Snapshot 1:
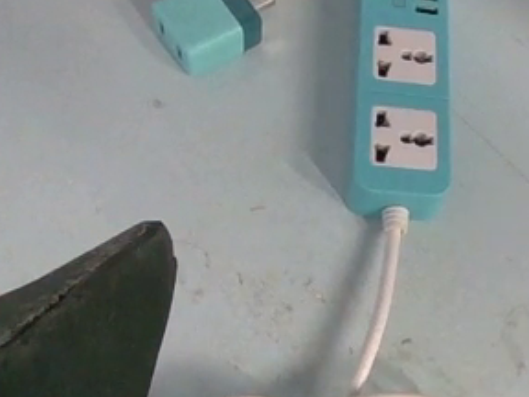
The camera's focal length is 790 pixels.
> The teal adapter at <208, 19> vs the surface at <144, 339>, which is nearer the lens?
surface at <144, 339>
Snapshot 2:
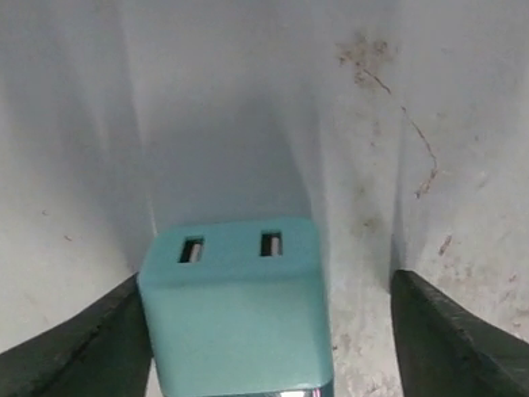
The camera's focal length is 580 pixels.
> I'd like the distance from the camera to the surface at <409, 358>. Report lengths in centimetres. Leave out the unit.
12.8
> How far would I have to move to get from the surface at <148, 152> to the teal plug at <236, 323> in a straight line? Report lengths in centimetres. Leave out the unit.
4.4
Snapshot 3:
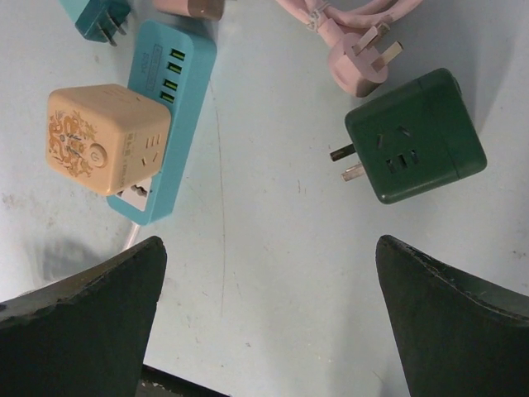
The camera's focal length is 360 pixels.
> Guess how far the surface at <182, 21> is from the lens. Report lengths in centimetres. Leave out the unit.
27.3
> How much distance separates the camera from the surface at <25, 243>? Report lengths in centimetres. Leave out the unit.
42.5
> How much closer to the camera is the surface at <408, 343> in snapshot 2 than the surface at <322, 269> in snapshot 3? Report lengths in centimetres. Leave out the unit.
15.7
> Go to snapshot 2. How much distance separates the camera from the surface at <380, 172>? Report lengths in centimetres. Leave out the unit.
13.7
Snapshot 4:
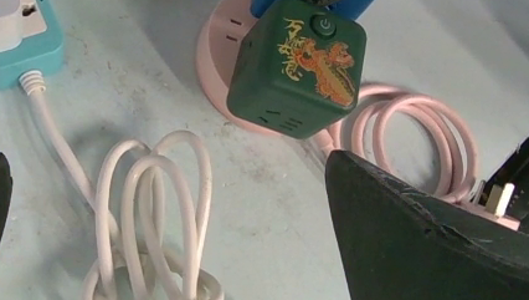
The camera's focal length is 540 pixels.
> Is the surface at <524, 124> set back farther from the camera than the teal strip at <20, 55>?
yes
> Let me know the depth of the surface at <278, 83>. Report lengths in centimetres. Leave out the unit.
27.3
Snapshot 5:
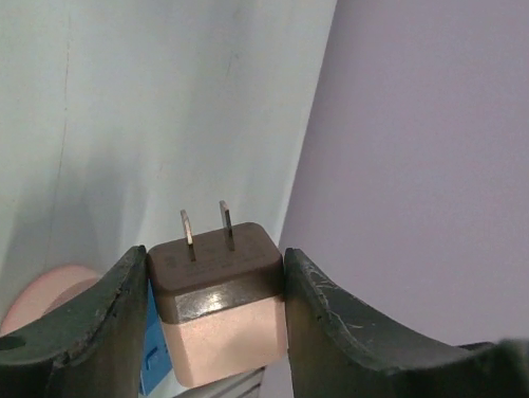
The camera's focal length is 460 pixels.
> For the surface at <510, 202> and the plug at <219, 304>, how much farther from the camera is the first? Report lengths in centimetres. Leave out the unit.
49.0
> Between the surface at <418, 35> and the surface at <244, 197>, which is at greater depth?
surface at <418, 35>
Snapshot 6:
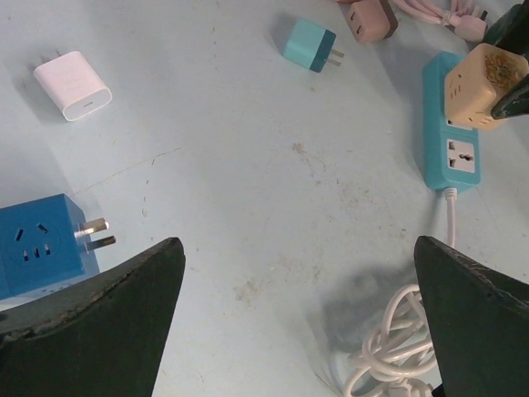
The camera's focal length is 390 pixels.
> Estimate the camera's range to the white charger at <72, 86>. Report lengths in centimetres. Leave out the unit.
34.0
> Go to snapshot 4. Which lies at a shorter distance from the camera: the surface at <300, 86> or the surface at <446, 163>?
surface at <300, 86>
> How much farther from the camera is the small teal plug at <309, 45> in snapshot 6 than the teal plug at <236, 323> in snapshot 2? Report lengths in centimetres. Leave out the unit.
27.3
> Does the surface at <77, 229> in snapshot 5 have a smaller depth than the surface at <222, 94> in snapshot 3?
no
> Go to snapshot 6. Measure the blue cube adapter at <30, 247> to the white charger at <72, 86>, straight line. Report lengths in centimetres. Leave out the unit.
14.3
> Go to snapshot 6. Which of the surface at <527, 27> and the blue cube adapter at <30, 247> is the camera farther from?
surface at <527, 27>
